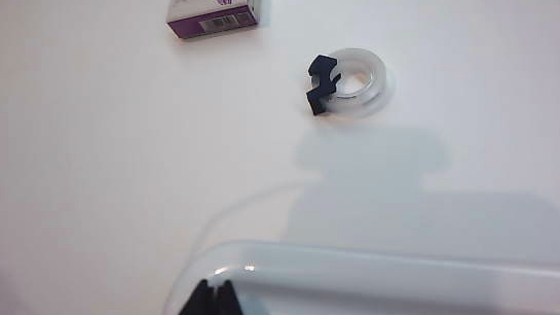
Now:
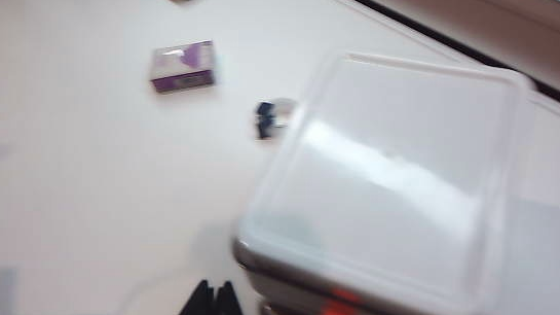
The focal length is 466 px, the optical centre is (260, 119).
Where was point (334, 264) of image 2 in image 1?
out of view
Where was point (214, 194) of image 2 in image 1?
[239, 202]
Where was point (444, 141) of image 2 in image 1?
out of view
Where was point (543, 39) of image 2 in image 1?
out of view
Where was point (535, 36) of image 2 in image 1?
out of view
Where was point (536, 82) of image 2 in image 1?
out of view
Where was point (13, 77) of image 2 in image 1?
[26, 22]
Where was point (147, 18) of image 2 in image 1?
out of view
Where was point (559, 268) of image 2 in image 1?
out of view
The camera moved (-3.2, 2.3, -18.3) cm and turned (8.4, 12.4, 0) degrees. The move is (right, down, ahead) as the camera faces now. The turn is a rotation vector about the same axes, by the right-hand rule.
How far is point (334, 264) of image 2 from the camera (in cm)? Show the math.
Match in image 1: out of view, so can't triangulate
Depth ≈ 23.2 cm
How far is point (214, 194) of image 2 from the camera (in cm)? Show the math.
Match in image 1: (239, 202)
Lens distortion: small
Without the rotation = (239, 202) rotated by (-8.4, -12.4, 0) degrees = (132, 279)
Shift in y = 279 - 194 = 85 px
Pixels from centre = 279 - 119 = 160 px
Depth = (focal length · move down - pixels from centre · move ahead) / shift = (466 · 2.3 - 160 · (-18.3)) / 85 = (1071.8 - (-2928)) / 85 = 3999.8 / 85 = 47.1 cm
